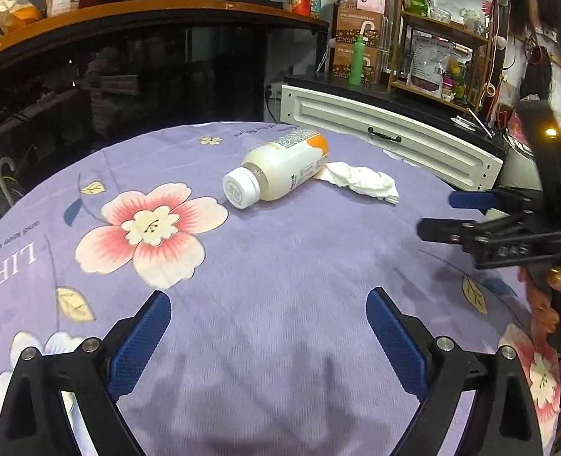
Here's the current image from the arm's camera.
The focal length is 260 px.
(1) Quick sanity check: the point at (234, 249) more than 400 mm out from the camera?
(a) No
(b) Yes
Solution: a
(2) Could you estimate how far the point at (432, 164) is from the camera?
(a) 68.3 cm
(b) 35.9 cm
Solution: a
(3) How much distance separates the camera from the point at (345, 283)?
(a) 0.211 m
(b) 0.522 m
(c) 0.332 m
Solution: a
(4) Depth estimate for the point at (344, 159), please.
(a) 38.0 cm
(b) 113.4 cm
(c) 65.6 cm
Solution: a
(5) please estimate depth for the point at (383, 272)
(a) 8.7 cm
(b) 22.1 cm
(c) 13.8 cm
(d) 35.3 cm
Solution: b
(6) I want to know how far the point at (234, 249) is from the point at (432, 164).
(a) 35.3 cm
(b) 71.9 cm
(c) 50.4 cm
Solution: b
